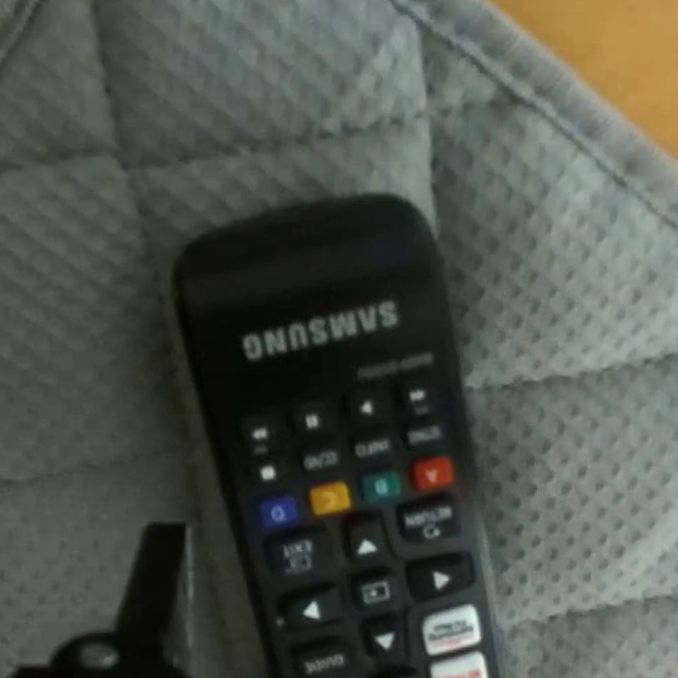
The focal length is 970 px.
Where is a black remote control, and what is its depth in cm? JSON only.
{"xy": [312, 303], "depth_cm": 16.5}
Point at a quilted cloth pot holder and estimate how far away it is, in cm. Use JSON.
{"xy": [177, 91], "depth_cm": 16.5}
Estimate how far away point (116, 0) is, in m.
0.16
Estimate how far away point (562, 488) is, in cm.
19.7
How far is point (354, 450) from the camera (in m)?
0.17
